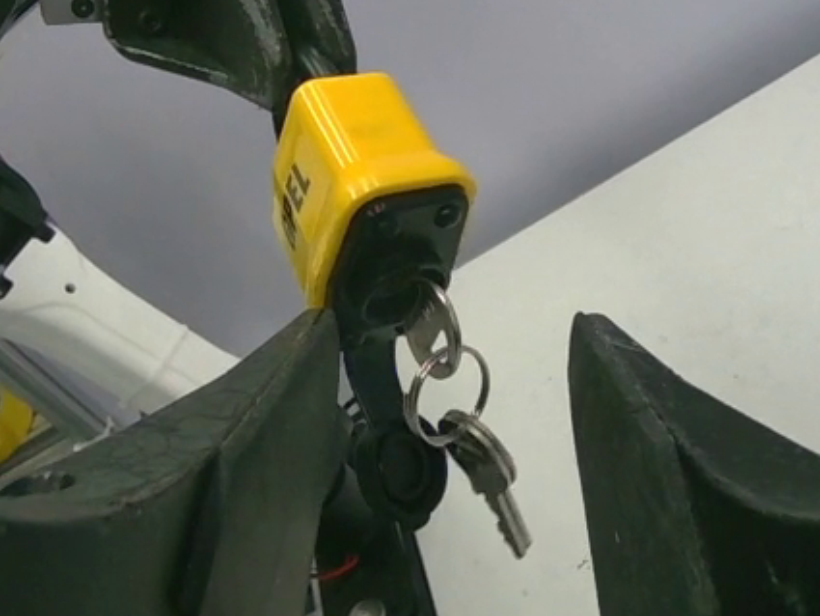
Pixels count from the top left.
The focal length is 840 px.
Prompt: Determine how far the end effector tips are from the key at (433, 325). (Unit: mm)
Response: 26 millimetres

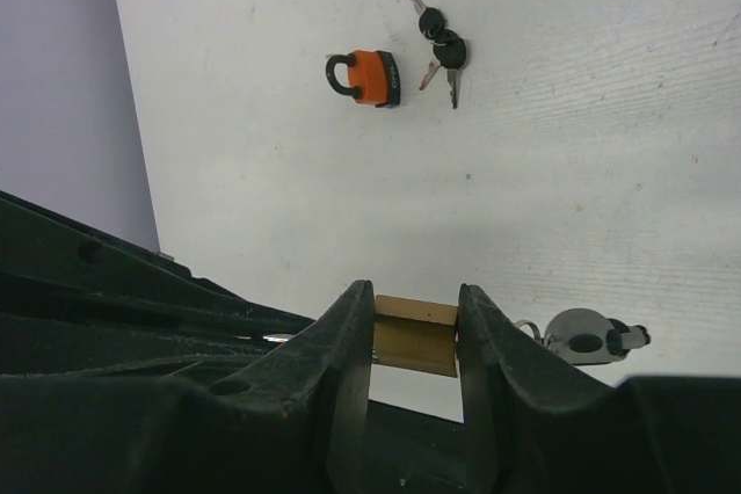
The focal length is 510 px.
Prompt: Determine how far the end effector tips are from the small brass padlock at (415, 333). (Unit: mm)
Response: 15 millimetres

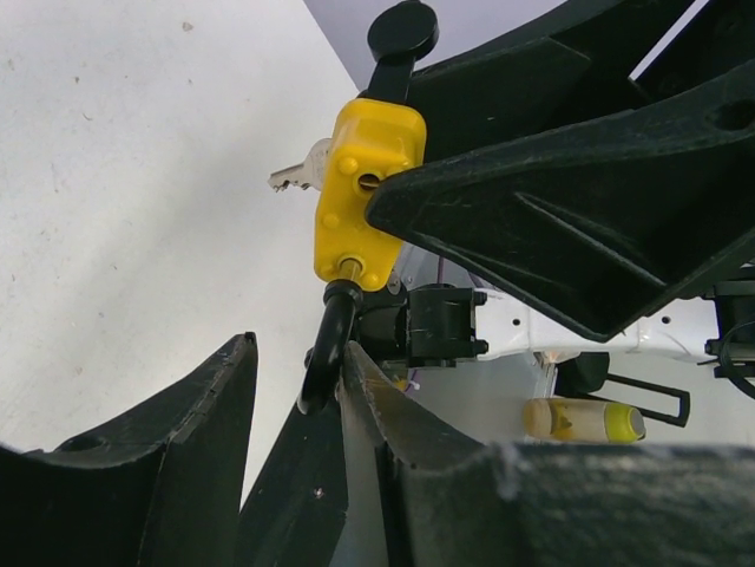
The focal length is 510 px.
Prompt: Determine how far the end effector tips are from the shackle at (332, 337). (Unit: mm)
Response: 14 millimetres

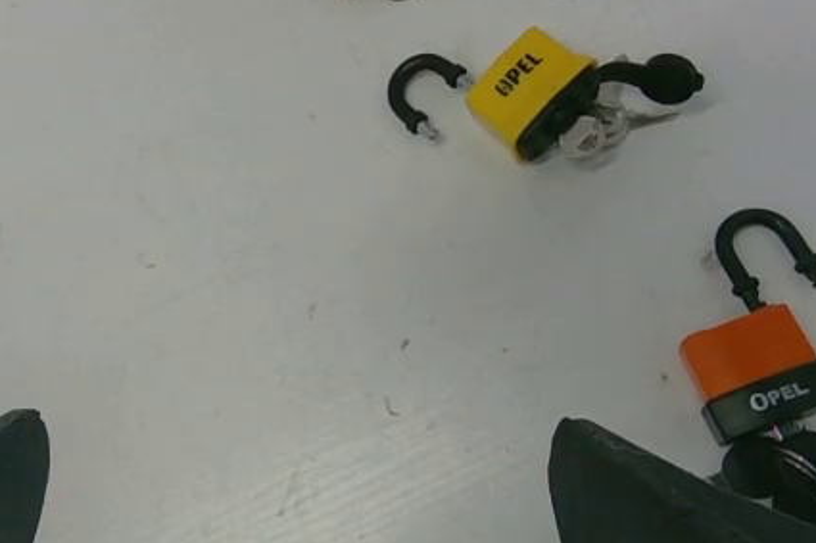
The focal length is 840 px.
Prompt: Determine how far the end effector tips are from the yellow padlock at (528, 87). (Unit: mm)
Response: 248 millimetres

